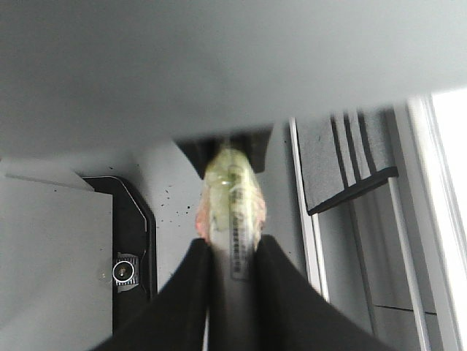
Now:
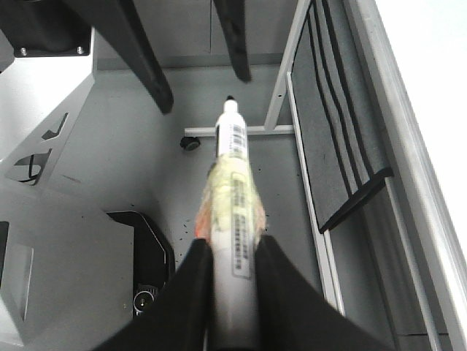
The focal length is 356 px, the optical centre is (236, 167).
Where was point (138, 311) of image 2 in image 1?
[117, 281]
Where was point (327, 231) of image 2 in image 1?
[316, 214]
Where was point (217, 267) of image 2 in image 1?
moved
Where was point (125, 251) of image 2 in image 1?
[103, 221]
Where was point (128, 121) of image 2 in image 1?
hidden
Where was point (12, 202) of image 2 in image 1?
out of view
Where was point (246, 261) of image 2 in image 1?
moved
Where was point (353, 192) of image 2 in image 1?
[350, 184]
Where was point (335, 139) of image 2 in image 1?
[334, 123]
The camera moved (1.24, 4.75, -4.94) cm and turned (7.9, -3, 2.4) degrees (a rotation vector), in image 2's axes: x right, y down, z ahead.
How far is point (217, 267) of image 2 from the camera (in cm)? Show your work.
Same point in image 1: it moved, so can't triangulate
Estimated depth ≈ 10.3 cm
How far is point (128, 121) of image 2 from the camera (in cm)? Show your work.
Same point in image 1: hidden, so can't triangulate
Estimated depth ≈ 127.7 cm
